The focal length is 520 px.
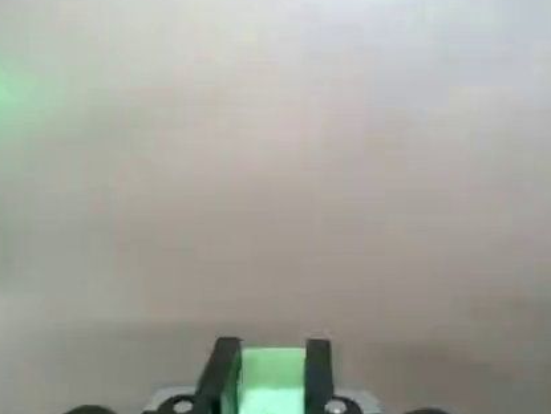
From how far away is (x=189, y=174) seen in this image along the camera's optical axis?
0.837ft

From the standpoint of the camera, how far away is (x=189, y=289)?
267 mm

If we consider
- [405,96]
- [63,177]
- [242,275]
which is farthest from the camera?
[63,177]

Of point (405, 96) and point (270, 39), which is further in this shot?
point (270, 39)

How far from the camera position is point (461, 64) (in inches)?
7.15

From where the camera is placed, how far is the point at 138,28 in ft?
0.838

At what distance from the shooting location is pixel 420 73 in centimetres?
19.0

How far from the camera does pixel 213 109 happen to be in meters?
0.241

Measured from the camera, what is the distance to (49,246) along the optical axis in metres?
0.319

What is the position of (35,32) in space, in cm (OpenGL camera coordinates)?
(-13.6, 9.9, -29.6)

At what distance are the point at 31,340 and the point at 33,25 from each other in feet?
0.646

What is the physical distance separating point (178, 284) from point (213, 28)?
0.421ft

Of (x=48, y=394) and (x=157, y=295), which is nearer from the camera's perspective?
(x=157, y=295)

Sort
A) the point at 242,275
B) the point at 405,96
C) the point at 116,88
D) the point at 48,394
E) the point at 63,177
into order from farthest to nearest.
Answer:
the point at 48,394, the point at 63,177, the point at 116,88, the point at 242,275, the point at 405,96

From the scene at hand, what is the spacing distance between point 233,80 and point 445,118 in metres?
0.097

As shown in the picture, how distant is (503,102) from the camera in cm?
17.7

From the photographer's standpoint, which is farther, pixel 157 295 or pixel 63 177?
pixel 63 177

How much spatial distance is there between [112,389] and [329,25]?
9.41 inches

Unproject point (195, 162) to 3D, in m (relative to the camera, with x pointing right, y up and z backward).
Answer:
(-0.038, 0.022, -0.252)

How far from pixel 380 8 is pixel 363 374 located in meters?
0.152

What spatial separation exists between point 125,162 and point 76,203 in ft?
0.157

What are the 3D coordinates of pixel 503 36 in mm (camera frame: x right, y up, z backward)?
(79, 59, -173)

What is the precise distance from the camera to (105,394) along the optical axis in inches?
12.29
